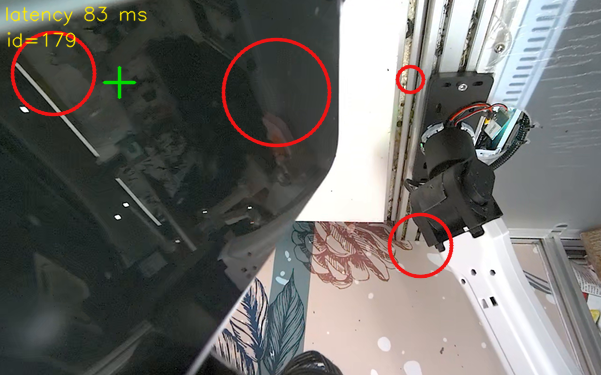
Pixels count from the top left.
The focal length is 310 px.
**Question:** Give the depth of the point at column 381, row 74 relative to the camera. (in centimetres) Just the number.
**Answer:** 37.6

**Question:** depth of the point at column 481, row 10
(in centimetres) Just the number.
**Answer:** 30.6

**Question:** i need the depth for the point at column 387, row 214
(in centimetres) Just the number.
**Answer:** 62.9

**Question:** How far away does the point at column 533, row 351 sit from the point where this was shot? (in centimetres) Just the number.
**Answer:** 29.9

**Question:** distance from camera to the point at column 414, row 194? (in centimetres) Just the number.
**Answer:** 38.5

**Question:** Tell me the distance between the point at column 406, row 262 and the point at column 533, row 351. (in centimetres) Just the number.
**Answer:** 37.8

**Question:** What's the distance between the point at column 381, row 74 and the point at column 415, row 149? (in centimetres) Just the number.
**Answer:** 13.9

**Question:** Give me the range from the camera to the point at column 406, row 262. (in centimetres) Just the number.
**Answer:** 67.7

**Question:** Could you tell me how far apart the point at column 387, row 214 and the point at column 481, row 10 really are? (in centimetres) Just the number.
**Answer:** 39.1

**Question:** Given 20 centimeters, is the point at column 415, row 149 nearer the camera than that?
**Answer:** No

